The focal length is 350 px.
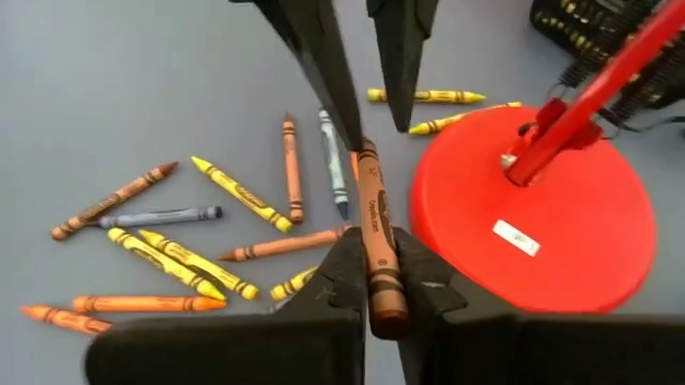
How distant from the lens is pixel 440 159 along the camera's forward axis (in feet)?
0.749

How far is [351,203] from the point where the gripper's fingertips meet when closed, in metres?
0.133

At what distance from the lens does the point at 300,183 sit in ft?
0.817

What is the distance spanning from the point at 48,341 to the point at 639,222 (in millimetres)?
360

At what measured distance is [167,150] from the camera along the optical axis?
26.2 cm

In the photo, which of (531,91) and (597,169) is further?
(531,91)

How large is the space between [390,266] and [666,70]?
141mm

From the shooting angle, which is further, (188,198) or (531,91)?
(531,91)

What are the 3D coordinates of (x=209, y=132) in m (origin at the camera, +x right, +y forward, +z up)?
(-0.103, 0.268, 0.045)

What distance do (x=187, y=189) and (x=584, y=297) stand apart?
10.10 inches

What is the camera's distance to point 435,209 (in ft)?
0.702

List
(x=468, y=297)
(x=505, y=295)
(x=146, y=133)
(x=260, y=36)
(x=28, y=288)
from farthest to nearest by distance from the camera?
(x=260, y=36) > (x=146, y=133) > (x=28, y=288) > (x=505, y=295) > (x=468, y=297)

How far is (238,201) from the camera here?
0.244m

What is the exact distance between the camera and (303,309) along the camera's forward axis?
6.1cm

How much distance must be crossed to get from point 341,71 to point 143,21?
0.983ft

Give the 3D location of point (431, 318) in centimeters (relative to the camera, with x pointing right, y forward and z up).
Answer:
(1.6, 6.3, -2.3)

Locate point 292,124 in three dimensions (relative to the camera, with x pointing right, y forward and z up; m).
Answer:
(-0.038, 0.266, 0.051)

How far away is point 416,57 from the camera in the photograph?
12.1 centimetres

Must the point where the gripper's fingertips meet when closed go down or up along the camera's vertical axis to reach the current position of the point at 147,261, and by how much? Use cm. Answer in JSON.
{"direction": "down", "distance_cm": 2.8}

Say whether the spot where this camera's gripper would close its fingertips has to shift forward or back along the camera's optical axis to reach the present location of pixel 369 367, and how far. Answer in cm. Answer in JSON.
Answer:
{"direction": "forward", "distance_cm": 9.1}

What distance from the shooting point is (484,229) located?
0.206 metres

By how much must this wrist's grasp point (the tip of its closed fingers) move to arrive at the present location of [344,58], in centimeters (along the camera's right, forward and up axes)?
(-1.0, 0.5, 6.2)

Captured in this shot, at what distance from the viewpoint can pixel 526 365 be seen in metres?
0.036

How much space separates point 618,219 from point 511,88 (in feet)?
0.422

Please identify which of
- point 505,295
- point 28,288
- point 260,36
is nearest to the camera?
point 505,295

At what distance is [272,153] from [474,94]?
0.534ft

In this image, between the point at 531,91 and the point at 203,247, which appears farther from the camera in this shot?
the point at 531,91
